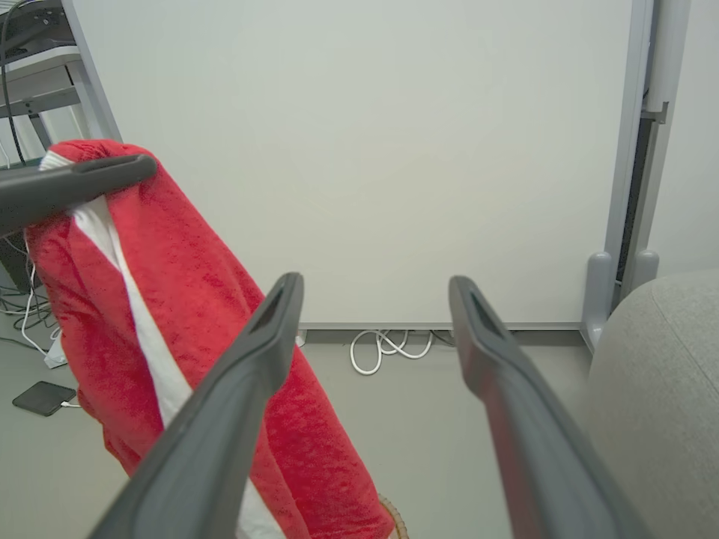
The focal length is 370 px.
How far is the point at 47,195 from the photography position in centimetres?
13.8

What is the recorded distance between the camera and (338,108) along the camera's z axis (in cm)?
65.7

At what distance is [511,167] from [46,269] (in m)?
0.650

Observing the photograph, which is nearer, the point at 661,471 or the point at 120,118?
the point at 661,471

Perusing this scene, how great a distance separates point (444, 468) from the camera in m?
0.602

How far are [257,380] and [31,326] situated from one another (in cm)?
173.0

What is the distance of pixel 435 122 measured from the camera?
62.8 cm

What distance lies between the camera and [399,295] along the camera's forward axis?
0.817 metres

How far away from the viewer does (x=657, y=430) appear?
298mm

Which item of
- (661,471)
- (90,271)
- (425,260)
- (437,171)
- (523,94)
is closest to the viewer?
(90,271)

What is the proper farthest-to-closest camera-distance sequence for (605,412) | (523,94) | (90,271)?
1. (523,94)
2. (605,412)
3. (90,271)

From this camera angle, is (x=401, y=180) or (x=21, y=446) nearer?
(x=401, y=180)

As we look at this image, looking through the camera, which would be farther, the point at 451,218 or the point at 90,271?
the point at 451,218

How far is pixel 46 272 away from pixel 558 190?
696mm

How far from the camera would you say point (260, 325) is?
0.289ft

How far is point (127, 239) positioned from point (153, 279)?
0.064 feet

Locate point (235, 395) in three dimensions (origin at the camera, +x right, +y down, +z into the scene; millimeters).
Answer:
(-23, 24, 69)

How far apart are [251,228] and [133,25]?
43.1 cm

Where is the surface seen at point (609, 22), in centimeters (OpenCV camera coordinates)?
(36.9, -36.6, 50.2)

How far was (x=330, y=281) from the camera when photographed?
0.842m

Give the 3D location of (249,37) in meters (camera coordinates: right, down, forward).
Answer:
(-0.194, -0.406, 0.635)

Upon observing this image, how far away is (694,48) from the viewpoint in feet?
1.591

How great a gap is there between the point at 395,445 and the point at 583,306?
1.546ft
